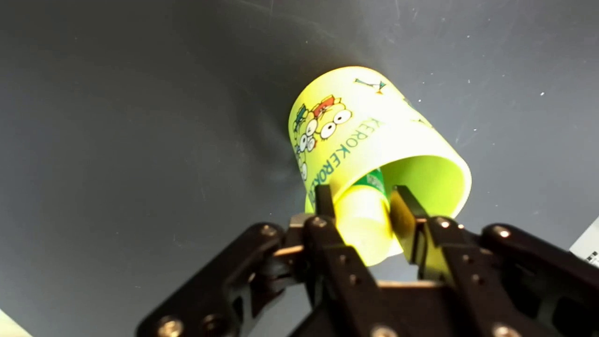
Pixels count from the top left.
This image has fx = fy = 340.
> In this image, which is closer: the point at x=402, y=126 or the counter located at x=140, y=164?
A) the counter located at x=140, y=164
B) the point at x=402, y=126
B) the point at x=402, y=126
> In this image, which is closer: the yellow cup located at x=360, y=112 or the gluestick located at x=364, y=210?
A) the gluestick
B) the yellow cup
A) the gluestick
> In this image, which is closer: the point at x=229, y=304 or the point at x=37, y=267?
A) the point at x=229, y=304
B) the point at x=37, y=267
A) the point at x=229, y=304
